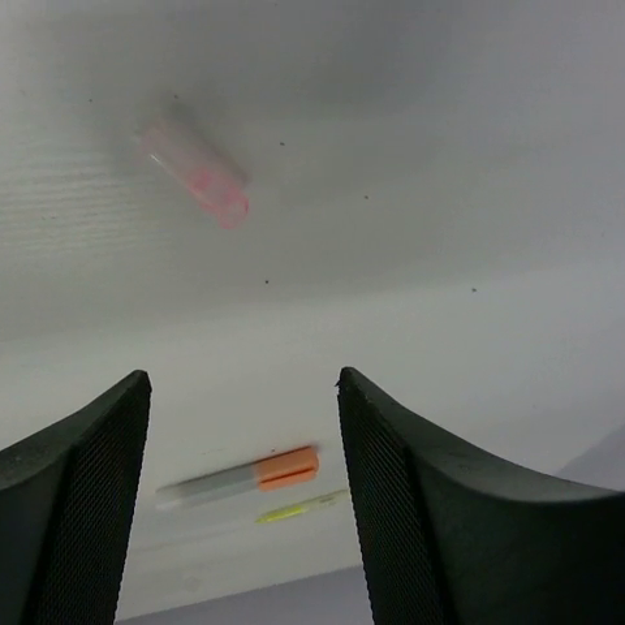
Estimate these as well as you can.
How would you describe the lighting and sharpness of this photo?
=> The lighting is dim and uneven, and the image is somewhat soft and grainy.
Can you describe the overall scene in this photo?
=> A pale, flat surface is seen from above, with a translucent pinkish cylinder lying toward the upper left. Near the bottom, a grey and orange pen-like object lies beside a thin yellow-tipped item, between two dark gripper fingers. A few tiny dark specks are scattered over the surface.
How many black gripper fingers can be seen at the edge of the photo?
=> Two
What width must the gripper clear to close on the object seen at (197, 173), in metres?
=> 0.014 meters.
